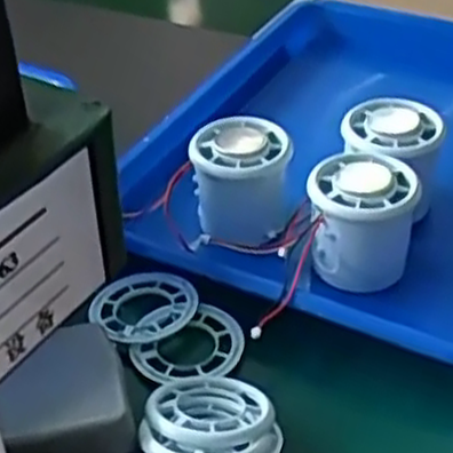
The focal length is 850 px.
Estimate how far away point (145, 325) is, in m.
0.441
